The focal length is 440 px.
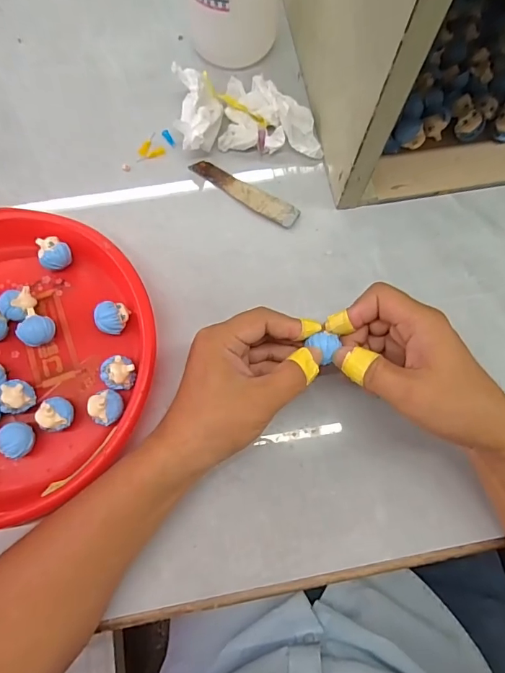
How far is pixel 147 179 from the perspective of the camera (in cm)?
43.6

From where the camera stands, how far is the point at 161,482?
28.6 centimetres

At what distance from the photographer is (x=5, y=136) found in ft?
1.425

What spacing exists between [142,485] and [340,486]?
16.4 cm

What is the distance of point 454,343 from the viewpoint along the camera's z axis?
29.6 cm

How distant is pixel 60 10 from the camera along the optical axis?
0.484 meters

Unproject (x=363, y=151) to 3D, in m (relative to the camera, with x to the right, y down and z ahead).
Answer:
(0.089, -0.148, 0.351)

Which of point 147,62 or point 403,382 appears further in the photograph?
point 147,62

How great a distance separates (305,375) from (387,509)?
14.4 centimetres

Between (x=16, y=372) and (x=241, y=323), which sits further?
(x=16, y=372)

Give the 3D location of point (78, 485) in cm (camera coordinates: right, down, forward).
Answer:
(-12.7, 10.9, 32.0)

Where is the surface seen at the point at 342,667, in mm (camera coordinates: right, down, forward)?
(79, 290, 383)

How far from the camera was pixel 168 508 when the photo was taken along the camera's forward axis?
0.304 meters

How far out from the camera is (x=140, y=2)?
19.40 inches

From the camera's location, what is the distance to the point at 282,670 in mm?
369

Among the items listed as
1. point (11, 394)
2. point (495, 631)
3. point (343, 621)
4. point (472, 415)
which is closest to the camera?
point (472, 415)

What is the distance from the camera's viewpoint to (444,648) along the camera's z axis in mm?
446

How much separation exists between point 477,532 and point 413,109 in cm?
38.7

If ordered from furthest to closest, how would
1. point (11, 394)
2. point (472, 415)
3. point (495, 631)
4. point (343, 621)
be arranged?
point (495, 631)
point (343, 621)
point (11, 394)
point (472, 415)

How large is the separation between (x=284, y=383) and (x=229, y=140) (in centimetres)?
26.7

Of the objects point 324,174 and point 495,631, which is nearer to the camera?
point 324,174

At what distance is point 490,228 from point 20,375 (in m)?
0.451

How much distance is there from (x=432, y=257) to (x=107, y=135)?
34.3cm
